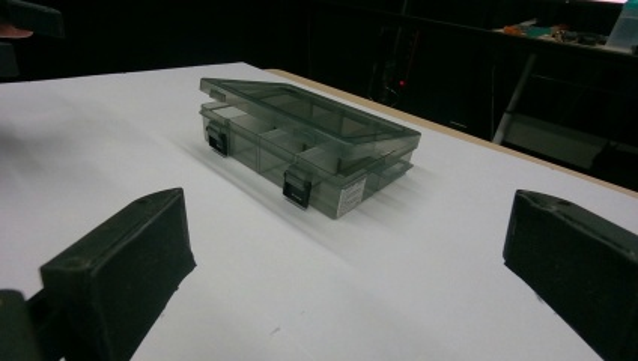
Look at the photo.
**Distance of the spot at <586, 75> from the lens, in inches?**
roughly 58.2 inches

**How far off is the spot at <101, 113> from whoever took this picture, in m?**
roughly 0.401 meters

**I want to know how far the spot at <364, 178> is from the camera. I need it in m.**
roughly 0.273 meters

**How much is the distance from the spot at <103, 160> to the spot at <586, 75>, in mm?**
roughly 1899 millimeters

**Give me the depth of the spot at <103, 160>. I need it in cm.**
roughly 31.1 centimeters

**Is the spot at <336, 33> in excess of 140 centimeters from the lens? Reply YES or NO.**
YES

